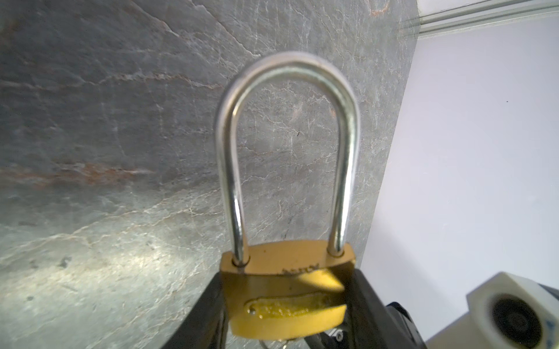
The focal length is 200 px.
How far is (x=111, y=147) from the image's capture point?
0.10 metres

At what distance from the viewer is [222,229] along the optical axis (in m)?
0.17

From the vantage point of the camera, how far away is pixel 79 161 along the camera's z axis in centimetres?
9.8

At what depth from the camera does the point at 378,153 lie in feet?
1.44

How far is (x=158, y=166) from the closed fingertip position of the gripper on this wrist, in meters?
0.10

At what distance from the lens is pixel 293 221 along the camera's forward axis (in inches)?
9.60

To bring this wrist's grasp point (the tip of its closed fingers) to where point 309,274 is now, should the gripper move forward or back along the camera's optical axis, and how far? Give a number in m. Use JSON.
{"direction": "back", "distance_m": 0.018}

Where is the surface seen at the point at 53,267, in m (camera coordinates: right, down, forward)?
(-0.115, 0.045, 0.098)

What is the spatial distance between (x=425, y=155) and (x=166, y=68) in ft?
1.83

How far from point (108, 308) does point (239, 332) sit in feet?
0.32

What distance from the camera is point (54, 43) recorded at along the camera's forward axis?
85 millimetres

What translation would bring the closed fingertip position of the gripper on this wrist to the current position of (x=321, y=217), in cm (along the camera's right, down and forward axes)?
(5.8, 1.3, 20.0)

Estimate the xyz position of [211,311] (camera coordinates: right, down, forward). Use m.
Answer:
(-0.025, 0.046, 0.070)

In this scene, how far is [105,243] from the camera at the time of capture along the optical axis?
112mm

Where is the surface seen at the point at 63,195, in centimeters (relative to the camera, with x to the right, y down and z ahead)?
(-10.8, 1.1, 9.6)

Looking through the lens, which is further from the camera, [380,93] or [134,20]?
[380,93]

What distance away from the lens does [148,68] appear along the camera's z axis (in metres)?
0.11

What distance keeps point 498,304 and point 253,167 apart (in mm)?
175

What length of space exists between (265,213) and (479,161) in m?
0.51

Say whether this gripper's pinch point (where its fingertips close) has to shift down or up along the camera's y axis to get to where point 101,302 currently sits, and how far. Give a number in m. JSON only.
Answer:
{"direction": "down", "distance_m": 0.021}

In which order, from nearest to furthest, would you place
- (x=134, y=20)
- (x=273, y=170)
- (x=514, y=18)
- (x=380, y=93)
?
(x=134, y=20) → (x=273, y=170) → (x=380, y=93) → (x=514, y=18)

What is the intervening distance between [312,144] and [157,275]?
191 mm

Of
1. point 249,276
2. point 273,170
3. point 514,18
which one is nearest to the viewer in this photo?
point 249,276

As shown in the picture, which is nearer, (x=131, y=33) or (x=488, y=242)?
(x=131, y=33)

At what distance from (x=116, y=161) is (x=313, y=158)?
0.631ft

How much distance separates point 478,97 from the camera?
1.451 ft

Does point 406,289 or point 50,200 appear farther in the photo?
point 406,289
